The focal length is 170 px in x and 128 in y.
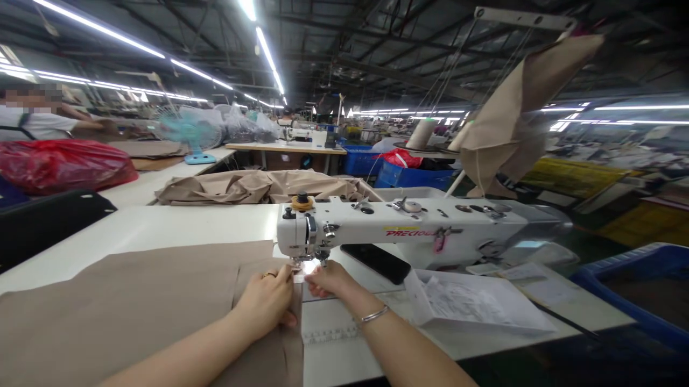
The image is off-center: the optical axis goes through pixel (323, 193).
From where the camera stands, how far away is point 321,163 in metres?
2.13

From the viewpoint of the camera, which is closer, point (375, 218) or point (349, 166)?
point (375, 218)

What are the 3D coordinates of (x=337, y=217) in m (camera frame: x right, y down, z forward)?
(0.022, 0.050, 0.262)

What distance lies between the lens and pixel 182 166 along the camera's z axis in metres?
1.05

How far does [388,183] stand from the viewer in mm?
1631

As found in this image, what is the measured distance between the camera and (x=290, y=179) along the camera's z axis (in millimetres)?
791

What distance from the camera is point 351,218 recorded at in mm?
264

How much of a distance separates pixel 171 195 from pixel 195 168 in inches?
23.38

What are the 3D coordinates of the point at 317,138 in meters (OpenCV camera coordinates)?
(-0.063, -0.790, 1.809)

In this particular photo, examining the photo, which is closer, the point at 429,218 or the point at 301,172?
the point at 429,218

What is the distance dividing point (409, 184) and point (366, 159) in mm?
604

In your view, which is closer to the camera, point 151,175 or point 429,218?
point 429,218

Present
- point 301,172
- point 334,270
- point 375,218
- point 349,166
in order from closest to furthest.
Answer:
1. point 375,218
2. point 334,270
3. point 301,172
4. point 349,166

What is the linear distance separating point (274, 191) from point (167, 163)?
939 mm

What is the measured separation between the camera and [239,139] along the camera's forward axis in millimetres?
1612

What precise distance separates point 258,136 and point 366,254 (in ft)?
5.71

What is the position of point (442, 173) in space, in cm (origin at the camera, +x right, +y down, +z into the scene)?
(108.7, -24.2, 152.8)

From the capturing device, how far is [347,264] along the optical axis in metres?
0.39

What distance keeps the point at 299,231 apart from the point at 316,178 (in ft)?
1.81

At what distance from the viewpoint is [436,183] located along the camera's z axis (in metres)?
1.57

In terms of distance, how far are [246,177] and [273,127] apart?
1.37m

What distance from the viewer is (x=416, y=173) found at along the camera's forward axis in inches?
59.43

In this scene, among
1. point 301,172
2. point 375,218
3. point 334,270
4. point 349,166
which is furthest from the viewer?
point 349,166
